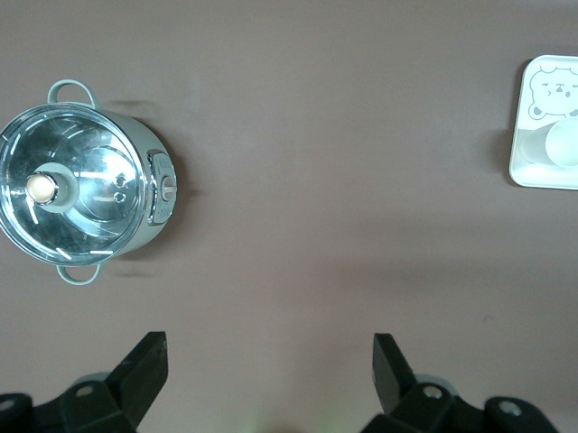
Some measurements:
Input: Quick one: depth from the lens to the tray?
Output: 61.2 cm
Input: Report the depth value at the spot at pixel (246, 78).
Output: 61.6 cm
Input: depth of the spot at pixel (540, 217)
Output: 63.1 cm
